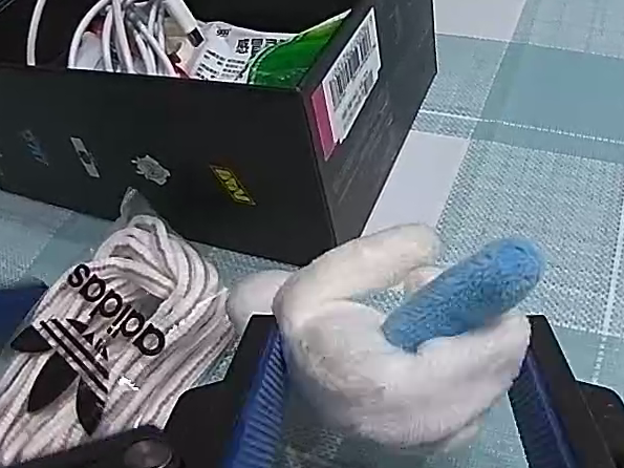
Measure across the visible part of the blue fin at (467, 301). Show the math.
Physical size ≈ 1.2 cm
Edges: (447, 266), (482, 327)
Size in pixels = sqrt((482 - 447)^2 + (327 - 266)^2) = 70 px
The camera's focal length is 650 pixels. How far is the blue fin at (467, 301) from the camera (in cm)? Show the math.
Distance = focal length * physical size / size in pixels = 650 * 1.2 / 70 = 11.1 cm
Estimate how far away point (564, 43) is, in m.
0.296
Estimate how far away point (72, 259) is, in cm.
22.4
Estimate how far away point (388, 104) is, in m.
0.228
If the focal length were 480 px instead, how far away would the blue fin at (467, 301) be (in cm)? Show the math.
Distance = focal length * physical size / size in pixels = 480 * 1.2 / 70 = 8.2 cm
